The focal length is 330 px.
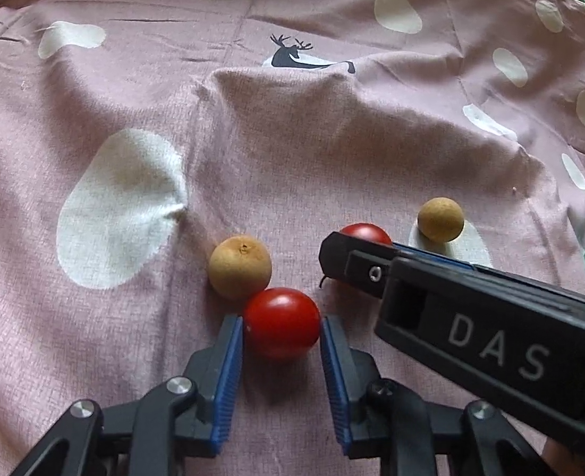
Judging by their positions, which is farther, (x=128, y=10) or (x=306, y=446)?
(x=128, y=10)

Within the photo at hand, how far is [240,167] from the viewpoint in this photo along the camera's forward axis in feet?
0.530

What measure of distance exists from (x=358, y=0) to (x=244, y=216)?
11.84 inches

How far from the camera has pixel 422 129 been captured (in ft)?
0.625

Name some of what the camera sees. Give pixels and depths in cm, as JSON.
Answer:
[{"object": "pink spotted cloth", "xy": [338, 135], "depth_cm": 17.7}]

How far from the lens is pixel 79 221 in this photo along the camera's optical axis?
0.119 m

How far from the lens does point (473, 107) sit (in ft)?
0.930

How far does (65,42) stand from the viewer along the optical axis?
0.543 feet

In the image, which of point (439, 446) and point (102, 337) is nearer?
point (439, 446)

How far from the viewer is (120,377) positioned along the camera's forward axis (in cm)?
8.4

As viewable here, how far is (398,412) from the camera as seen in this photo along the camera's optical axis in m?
0.067

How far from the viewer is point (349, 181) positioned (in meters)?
0.181

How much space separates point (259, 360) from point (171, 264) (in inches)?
2.09

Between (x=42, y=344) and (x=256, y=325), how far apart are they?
8.1 cm

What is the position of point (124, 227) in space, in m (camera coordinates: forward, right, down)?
(0.113, -0.064, -0.004)

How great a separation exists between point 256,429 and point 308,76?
0.181 metres

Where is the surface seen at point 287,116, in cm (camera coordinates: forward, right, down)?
(16.9, -0.2, -6.6)

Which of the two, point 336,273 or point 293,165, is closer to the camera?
point 336,273
